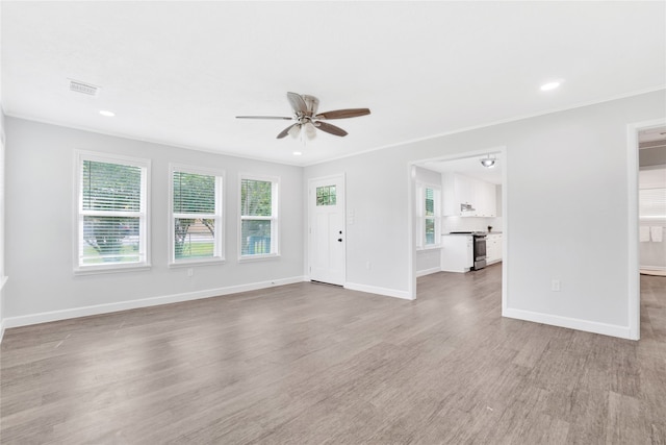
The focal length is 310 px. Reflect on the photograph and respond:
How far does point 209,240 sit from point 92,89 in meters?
2.98

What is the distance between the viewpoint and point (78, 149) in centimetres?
422

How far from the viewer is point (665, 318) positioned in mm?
3947

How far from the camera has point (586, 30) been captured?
7.11 ft

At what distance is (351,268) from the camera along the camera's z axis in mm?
5980

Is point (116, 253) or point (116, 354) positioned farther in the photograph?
point (116, 253)

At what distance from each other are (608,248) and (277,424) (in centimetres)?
376

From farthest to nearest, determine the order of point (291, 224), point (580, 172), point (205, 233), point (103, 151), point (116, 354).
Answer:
point (291, 224) → point (205, 233) → point (103, 151) → point (580, 172) → point (116, 354)

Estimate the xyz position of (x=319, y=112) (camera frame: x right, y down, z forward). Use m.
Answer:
(-0.15, -1.30, 3.63)

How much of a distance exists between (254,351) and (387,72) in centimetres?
292

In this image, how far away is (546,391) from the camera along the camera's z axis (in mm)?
2297

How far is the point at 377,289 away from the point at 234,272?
2.66m

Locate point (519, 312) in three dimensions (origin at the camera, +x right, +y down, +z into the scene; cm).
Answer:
(240, 115, 395)

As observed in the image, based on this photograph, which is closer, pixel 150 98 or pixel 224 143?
pixel 150 98

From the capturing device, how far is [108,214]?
14.6ft

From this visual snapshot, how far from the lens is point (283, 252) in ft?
21.5

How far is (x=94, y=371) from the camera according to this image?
264cm

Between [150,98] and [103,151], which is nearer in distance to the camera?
[150,98]

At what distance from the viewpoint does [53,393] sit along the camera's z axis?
2.29 m

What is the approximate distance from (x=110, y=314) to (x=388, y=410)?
4.21 m

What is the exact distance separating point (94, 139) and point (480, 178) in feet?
29.8

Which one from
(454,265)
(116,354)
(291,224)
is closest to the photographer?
(116,354)

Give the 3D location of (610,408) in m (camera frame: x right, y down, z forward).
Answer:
(1.88, 1.25, 2.08)
